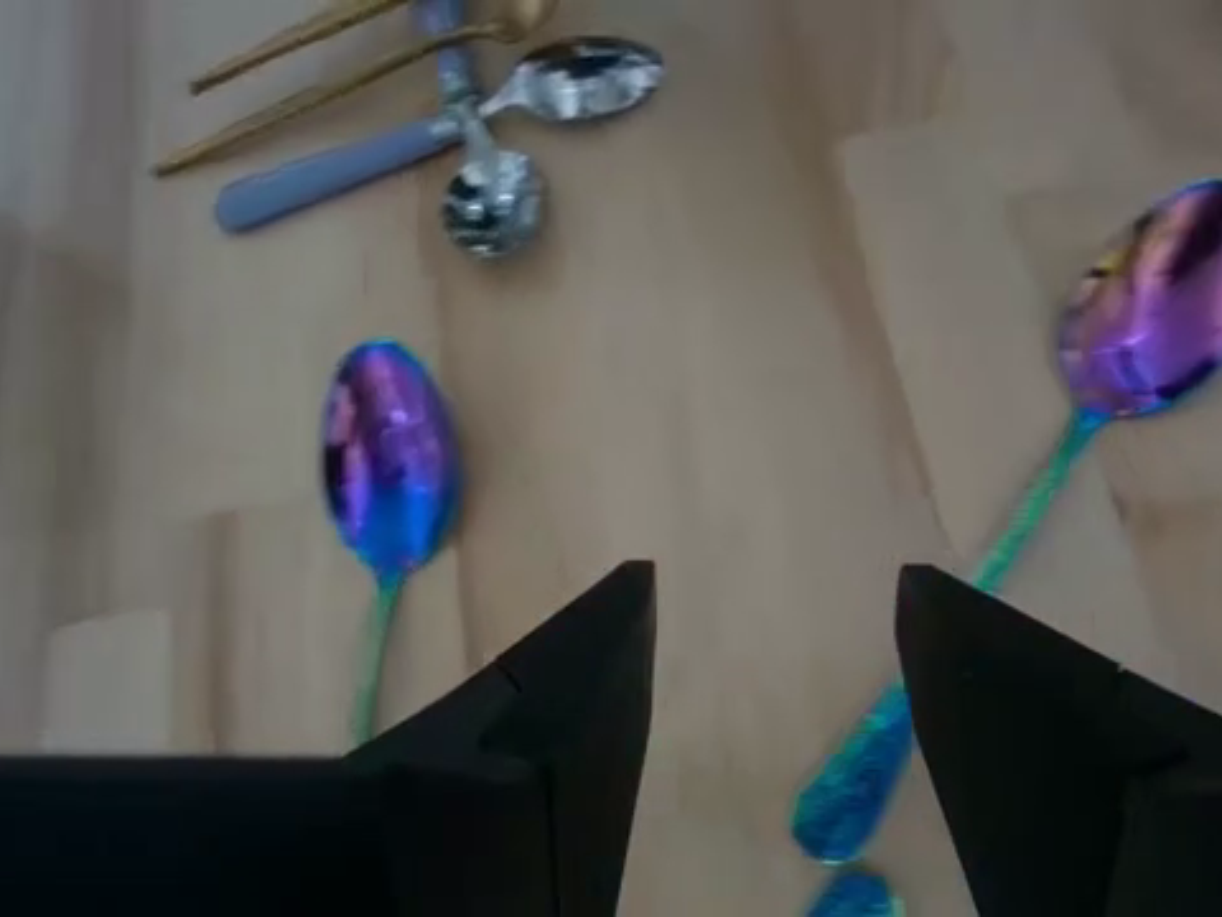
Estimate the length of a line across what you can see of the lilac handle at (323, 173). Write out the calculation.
Actual size ≈ 8.9 cm
Opposite edges: (217, 216), (451, 122)
Apparent size = √((451 - 217)² + (216 - 122)²) = 252 px
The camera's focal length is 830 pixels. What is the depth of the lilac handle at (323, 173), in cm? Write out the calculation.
Distance = focal length × actual size / apparent size = 830 × 8.9 / 252 = 29.3 cm
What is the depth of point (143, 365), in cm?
27.7
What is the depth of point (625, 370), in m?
0.256
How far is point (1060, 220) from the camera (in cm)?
25.6
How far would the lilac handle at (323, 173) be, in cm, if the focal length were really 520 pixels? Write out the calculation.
Distance = focal length × actual size / apparent size = 520 × 8.9 / 252 = 18.4 cm
